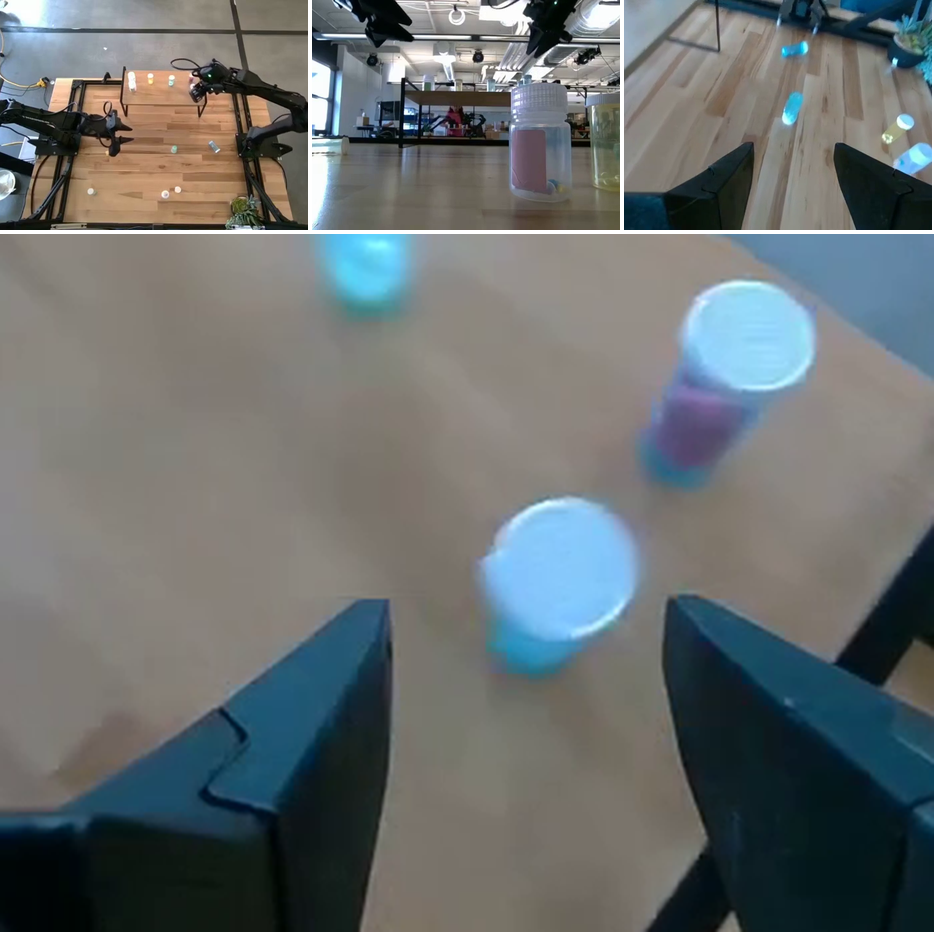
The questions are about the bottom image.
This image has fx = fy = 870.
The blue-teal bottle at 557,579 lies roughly 58 millimetres from the fingertips.
